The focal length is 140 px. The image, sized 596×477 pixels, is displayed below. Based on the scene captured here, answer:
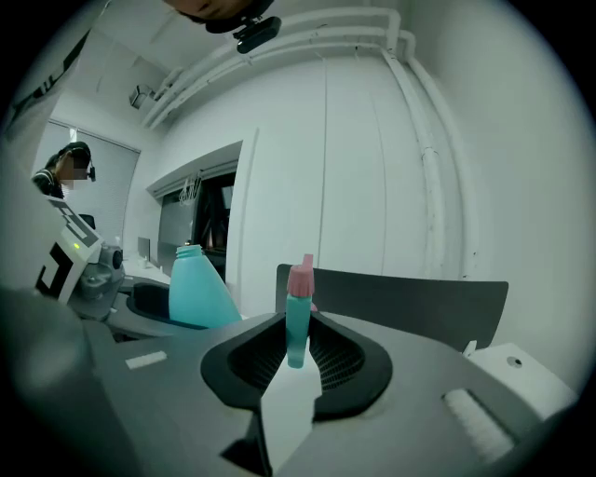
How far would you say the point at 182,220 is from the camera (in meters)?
1.462

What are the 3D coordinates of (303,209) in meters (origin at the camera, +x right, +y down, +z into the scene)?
(0.022, -0.151, 0.695)

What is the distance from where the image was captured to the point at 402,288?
30.6cm

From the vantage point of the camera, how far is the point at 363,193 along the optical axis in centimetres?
61.2

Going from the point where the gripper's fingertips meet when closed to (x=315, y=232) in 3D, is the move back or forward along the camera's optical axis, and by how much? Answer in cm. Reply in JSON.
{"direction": "forward", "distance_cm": 56.6}

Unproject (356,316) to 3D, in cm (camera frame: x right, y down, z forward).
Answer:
(16.2, 21.7, 35.1)

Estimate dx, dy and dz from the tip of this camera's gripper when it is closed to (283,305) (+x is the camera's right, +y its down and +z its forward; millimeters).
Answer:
(-42, 162, 327)

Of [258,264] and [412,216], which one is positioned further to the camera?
[258,264]

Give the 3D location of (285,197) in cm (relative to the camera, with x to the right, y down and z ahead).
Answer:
(-7.0, -22.4, 72.6)

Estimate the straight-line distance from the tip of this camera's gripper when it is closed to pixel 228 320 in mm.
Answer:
61

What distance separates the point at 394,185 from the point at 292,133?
64.3cm

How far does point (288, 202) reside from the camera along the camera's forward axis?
2.362 feet

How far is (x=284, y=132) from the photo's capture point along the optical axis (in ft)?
2.461

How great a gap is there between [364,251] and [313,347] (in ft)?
1.912

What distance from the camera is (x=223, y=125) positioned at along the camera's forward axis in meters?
0.934

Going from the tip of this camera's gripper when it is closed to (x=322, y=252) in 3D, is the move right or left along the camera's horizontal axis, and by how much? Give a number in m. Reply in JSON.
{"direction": "right", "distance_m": 0.121}

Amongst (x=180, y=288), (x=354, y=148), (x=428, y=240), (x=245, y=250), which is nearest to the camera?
(x=180, y=288)

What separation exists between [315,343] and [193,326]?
4.08 inches

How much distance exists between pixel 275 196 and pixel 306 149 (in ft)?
1.040

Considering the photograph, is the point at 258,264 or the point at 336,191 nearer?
the point at 336,191

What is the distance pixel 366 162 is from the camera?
610 millimetres

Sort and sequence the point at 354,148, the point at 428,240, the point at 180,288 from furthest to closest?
the point at 354,148
the point at 428,240
the point at 180,288

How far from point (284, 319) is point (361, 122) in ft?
3.137

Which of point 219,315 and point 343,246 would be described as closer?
point 219,315

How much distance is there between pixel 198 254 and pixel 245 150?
0.960 meters

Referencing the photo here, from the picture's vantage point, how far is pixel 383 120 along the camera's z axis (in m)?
0.580

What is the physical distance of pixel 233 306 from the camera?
124 mm
